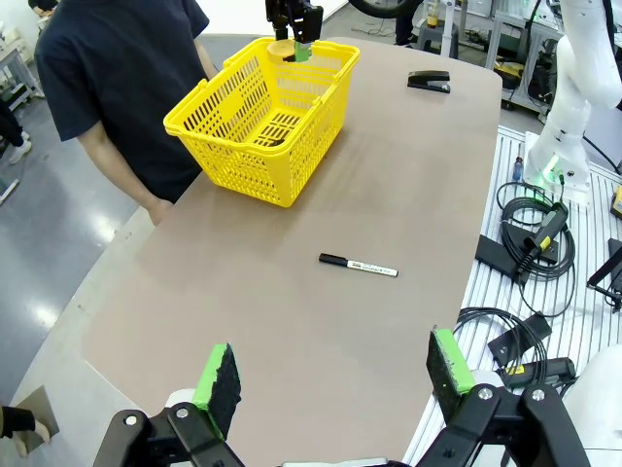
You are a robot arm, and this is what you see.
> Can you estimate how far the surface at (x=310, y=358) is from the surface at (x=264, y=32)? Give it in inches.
About 46.7 inches.
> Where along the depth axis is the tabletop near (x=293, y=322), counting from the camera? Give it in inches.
About 21.7 inches.
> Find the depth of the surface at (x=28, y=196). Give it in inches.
About 87.8 inches.
